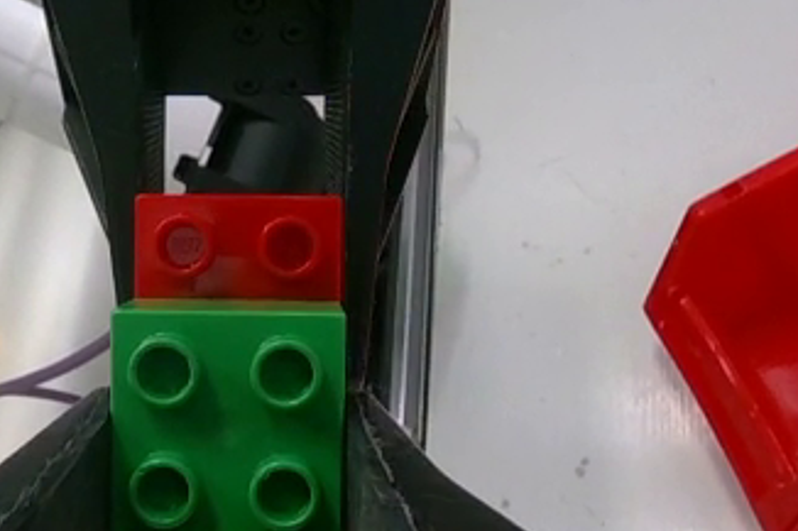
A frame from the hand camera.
**If you faced the camera, which of your ears, right or left, would be nearer to the red lego at (206, 243)?**
right

**After spinning the image a half circle, would the red lego at (206, 243) lie right or left of centre?**
right

